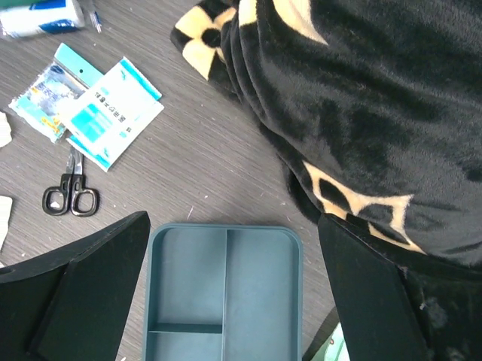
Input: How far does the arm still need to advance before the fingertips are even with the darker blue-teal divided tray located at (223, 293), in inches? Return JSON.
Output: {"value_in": 1.2}
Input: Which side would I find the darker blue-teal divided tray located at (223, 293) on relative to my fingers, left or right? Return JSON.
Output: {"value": "left"}
